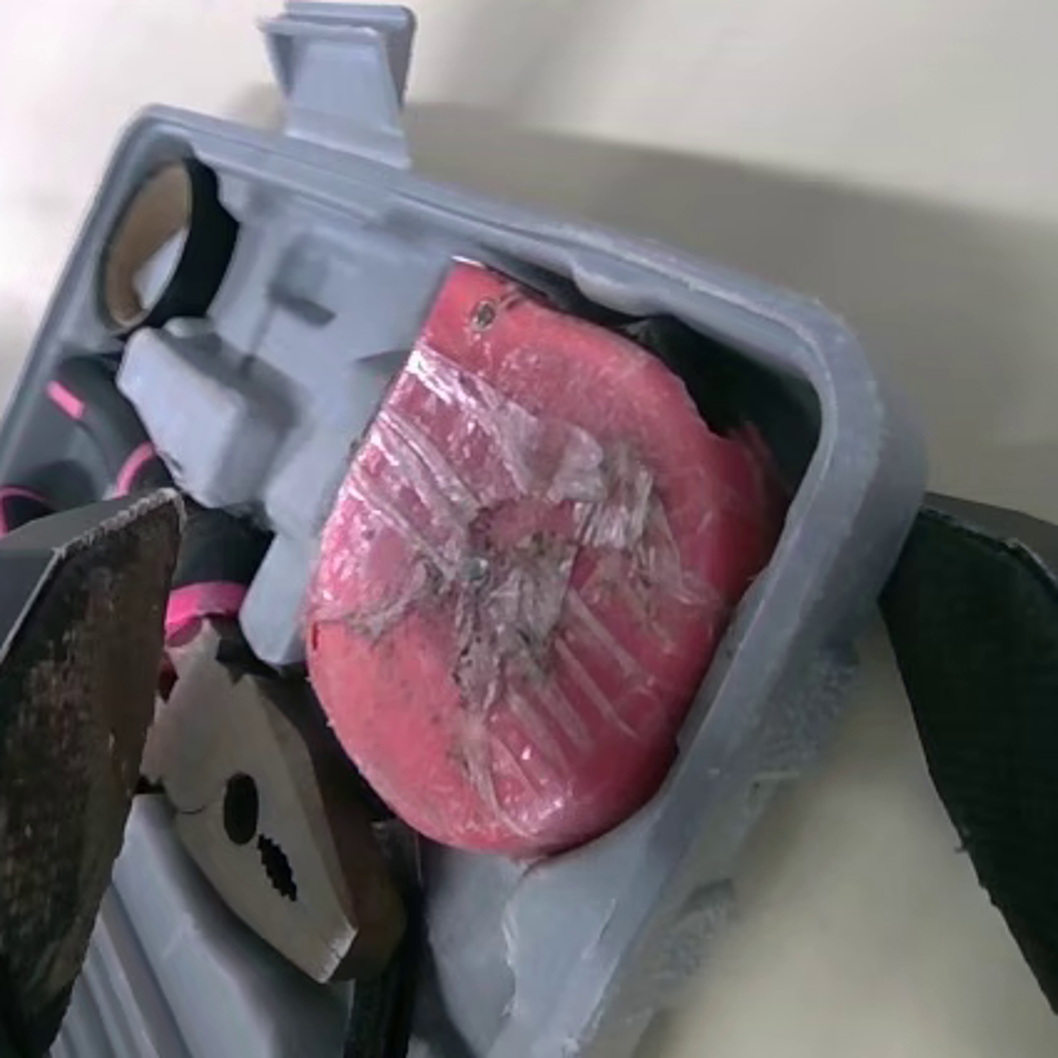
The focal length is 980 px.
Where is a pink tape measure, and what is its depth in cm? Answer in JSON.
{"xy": [533, 558], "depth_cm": 10.1}
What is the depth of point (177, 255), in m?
0.191
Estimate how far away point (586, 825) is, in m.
0.090
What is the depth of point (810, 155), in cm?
10.6
